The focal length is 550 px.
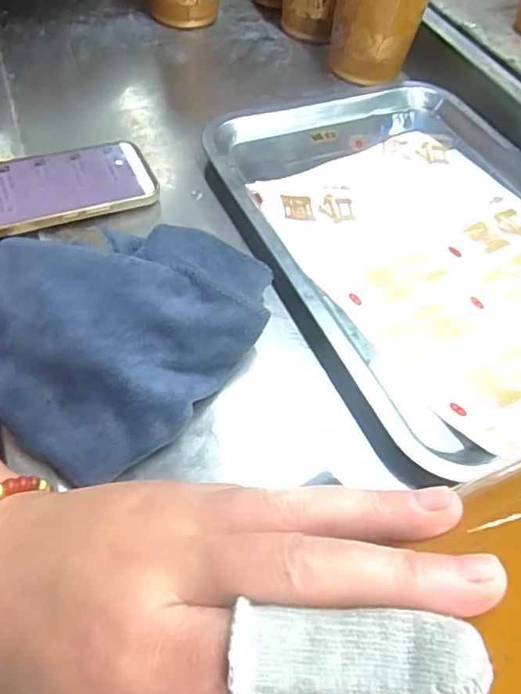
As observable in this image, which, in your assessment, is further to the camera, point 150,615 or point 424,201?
point 424,201

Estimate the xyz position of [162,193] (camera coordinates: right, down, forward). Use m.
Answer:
(-0.080, -0.125, 0.434)

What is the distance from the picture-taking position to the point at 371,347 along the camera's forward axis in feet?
1.210

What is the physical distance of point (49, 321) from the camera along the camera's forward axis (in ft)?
0.981

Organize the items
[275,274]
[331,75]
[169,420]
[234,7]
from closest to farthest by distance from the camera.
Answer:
[169,420] < [275,274] < [331,75] < [234,7]

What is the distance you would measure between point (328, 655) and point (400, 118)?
1.630 feet

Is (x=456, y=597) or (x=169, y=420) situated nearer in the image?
(x=456, y=597)

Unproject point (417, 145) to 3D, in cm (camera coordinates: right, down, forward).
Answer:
(14.4, -18.7, 49.9)

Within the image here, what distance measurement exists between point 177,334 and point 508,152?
382mm

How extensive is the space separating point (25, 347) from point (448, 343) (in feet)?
0.882

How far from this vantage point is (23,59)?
20.85 inches

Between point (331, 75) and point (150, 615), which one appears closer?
point (150, 615)

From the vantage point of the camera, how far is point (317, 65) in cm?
56.7

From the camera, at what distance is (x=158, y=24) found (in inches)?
23.14

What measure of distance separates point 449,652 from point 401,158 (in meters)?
0.433

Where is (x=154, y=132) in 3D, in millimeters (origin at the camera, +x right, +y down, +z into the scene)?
(-95, -192, 476)

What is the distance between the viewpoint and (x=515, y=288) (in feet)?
1.352

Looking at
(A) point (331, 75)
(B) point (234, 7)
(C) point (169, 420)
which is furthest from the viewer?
(B) point (234, 7)

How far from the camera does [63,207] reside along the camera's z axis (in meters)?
0.385

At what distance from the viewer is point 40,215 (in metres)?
0.380

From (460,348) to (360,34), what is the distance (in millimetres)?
338

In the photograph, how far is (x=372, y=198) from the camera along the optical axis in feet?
1.494
